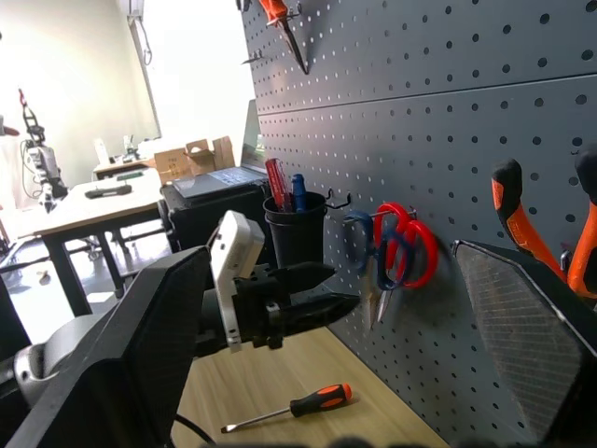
The depth of the surface at x=108, y=348 is 6.2 centimetres.
Relative to the camera, the surface at x=52, y=352 sits at a depth of 31.0 centimetres.
Looking at the surface at x=105, y=319 and the surface at x=540, y=15, the camera sits closer to the surface at x=105, y=319.
As far as I can tell, the surface at x=550, y=426 is 6.8 centimetres from the camera.
From the viewpoint of this photo, the surface at x=259, y=371 is 59.8 centimetres away.
The distance from the surface at x=34, y=396 to the surface at x=550, y=426 is 34.8 centimetres.
